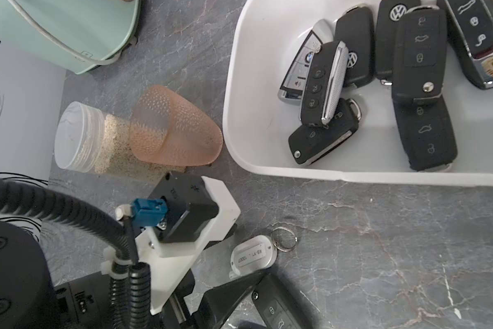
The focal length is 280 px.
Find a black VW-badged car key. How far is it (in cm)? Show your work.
Position in the image: (354, 31)
Opposite edges: (353, 8), (354, 86)
Size in the image = sqrt((354 - 353)**2 + (86 - 8)**2) = 78 px
True size ~ 6.6 cm
Depth = focal length * true size / size in the image = 280 * 6.6 / 78 = 23.7 cm
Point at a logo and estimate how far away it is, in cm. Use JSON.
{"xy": [397, 11], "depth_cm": 21.8}
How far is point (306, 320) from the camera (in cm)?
23.9
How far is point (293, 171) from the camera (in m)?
0.196
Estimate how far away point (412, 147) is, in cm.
20.0
